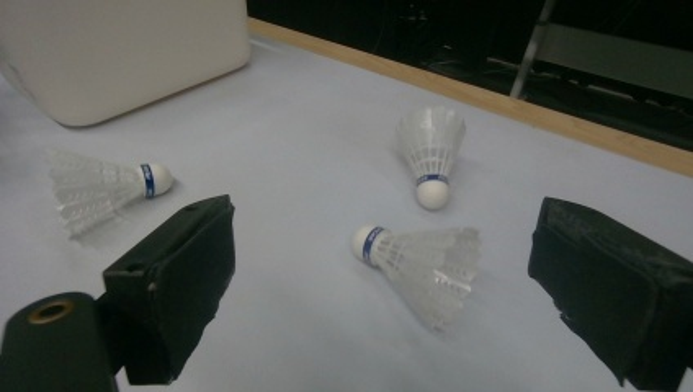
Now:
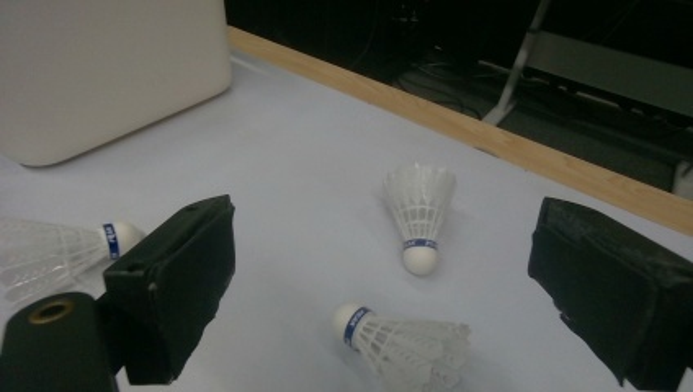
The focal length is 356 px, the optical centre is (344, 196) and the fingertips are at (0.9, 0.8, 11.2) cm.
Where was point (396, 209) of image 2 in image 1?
[408, 152]
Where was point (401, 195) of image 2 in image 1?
[413, 137]
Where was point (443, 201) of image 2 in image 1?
[453, 141]
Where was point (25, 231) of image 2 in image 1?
[74, 159]
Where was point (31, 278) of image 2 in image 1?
[82, 200]
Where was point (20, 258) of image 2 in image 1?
[72, 181]
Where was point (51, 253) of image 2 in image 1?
[97, 181]
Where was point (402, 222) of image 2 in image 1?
[415, 162]
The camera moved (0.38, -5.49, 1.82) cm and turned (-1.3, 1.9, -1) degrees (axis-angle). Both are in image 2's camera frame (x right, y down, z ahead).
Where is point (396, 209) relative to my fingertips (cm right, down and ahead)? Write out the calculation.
Same point in image 1: (408, 152)
Lens distortion: small
Without the rotation = (408, 152) rotated by (1.3, -1.9, 1) degrees = (397, 145)
Parallax in y = 145 - 209 = -64 px
Pixels from centre = 145 - 196 = -51 px
Depth = (focal length · move down - pixels from centre · move ahead) / parallax = (356 · (-5.49) - (-51) · 1.82) / (-64) = (-1954.44 - (-92.82)) / (-64) = -1861.62 / (-64) = 29.1 cm
Right of the camera = (x - centre x) · depth / focal length = (396 - 344) · 29.1 / 356 = 4.3 cm
Down from the camera = (y - centre y) · depth / focal length = (209 - 196) · 29.1 / 356 = 1.1 cm
From the fingertips = (right, down, depth) - fingertips = (4.3, 1.1, 29.1) - (0.9, 0.8, 11.2) = (3.4, 0.3, 17.9) cm
Between the fingers? no
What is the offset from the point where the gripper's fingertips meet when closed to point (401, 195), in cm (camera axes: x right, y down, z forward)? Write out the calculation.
Same point in image 1: (413, 137)
Lens distortion: small
Without the rotation = (413, 137) rotated by (1.3, -1.9, 1) degrees = (402, 130)
Parallax in y = 130 - 195 = -65 px
Pixels from centre = 130 - 196 = -66 px
Depth = (focal length · move down - pixels from centre · move ahead) / parallax = (356 · (-5.49) - (-66) · 1.82) / (-65) = (-1954.44 - (-120.12)) / (-65) = -1834.32 / (-65) = 28.2 cm
Right of the camera = (x - centre x) · depth / focal length = (401 - 344) · 28.2 / 356 = 4.5 cm
Down from the camera = (y - centre y) · depth / focal length = (195 - 196) · 28.2 / 356 = -0.1 cm
From the fingertips = (right, down, depth) - fingertips = (4.5, -0.1, 28.2) - (0.9, 0.8, 11.2) = (3.6, -0.9, 17.0) cm
Between the fingers? no
